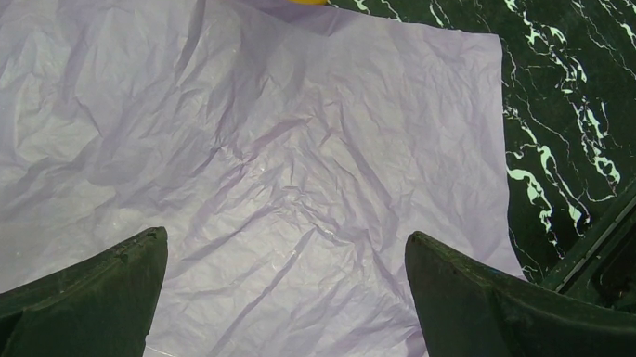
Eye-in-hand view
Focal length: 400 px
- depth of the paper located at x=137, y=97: 302 millimetres.
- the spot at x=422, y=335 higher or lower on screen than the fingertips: Lower.
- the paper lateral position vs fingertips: Left: 113 millimetres.
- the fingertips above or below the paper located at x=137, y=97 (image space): Below.
